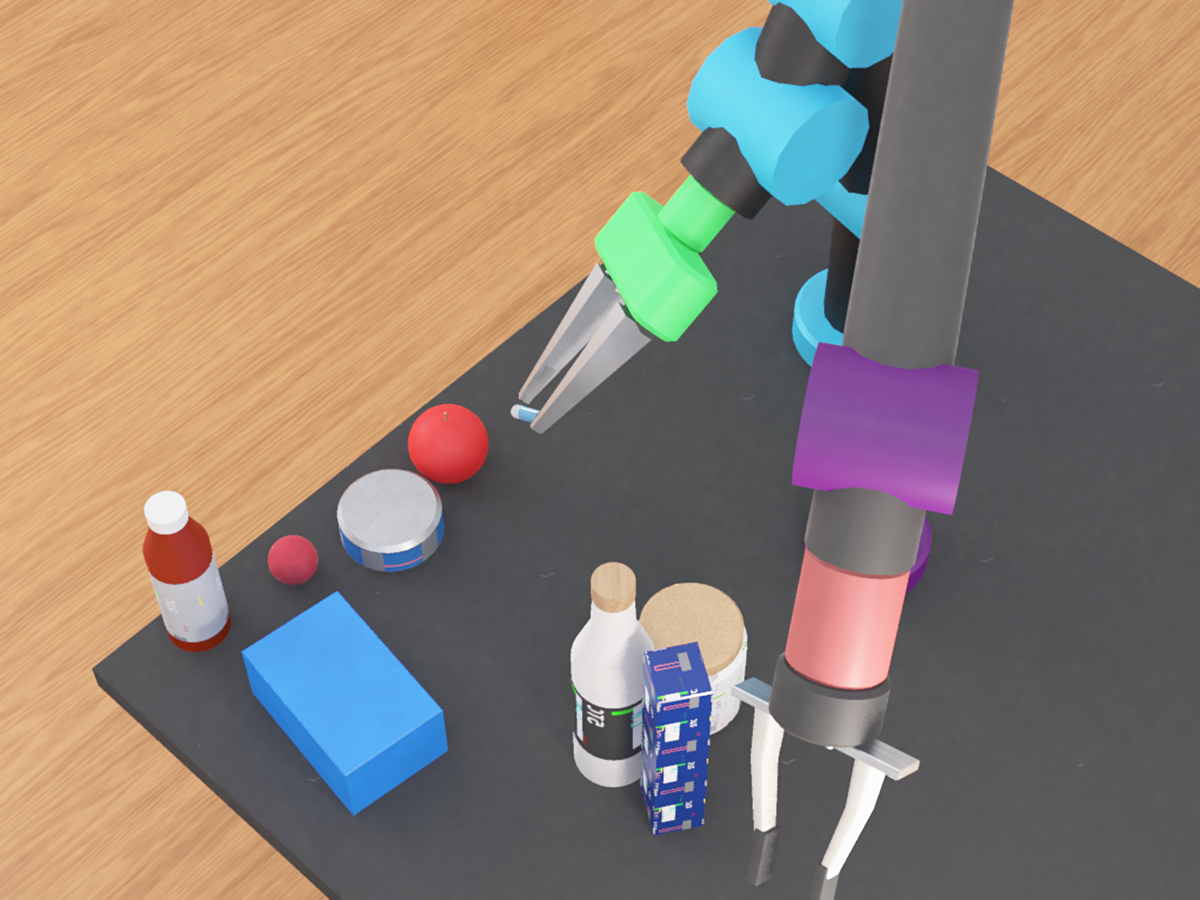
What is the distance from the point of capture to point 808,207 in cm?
190.6

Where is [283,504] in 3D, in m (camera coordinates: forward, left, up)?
(2.510, 0.392, -0.067)

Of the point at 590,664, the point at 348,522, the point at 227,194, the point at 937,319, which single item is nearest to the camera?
the point at 937,319

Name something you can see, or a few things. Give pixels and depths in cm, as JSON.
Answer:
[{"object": "battery", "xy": [524, 413], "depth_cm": 155.6}, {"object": "can", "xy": [390, 520], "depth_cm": 164.0}]

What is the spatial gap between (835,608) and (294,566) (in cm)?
67.1

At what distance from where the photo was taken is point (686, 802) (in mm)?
1474

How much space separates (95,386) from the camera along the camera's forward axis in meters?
2.629

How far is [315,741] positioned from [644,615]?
0.259 metres

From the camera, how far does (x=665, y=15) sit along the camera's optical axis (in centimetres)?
307.6

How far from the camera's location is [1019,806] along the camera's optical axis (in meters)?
1.517

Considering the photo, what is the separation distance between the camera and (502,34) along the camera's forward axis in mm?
3051

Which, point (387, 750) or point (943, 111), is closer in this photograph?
point (943, 111)

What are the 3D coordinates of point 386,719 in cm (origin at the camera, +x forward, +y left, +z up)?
(149.6, 15.7, -19.9)

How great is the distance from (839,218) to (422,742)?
0.542 meters

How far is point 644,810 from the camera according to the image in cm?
151.7

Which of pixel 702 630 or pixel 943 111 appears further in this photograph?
pixel 702 630

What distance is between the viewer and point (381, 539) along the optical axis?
1629 millimetres

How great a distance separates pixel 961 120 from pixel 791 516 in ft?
2.194
